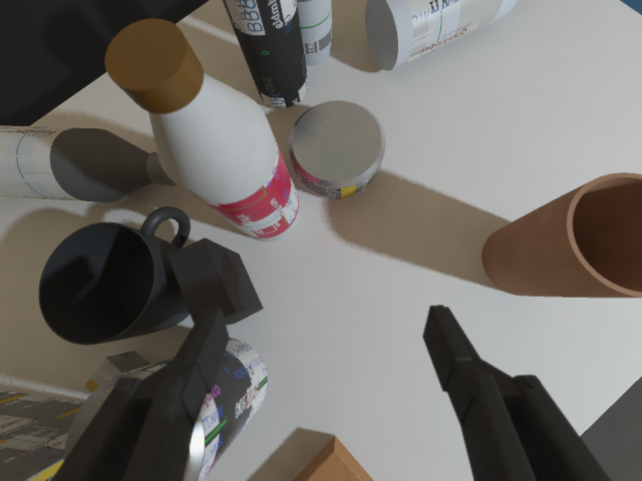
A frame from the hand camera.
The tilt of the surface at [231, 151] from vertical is 27°.
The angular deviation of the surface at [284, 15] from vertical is 0°.
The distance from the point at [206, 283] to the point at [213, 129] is 10.6cm.
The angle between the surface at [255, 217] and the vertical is 0°.
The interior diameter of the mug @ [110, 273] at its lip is 8.1cm.
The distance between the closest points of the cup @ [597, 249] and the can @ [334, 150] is 11.1cm.
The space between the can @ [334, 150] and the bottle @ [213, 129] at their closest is 0.9cm.
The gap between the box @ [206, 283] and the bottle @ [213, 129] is 1.9cm.
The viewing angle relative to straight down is 13°.
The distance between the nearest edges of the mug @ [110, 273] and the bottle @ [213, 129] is 3.2cm.
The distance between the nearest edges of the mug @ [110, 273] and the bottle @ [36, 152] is 3.0cm.
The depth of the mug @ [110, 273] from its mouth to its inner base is 6.9cm.
